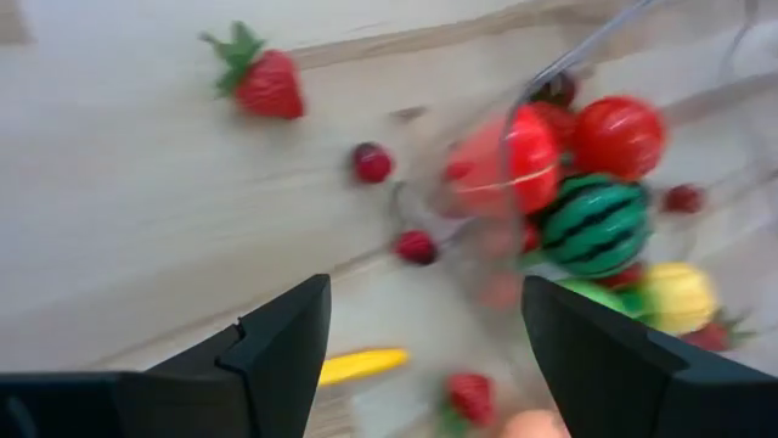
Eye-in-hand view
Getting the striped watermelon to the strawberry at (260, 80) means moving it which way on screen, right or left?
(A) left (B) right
A

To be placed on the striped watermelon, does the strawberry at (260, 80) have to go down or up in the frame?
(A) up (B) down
B

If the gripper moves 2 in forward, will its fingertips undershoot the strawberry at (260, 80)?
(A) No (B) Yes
B

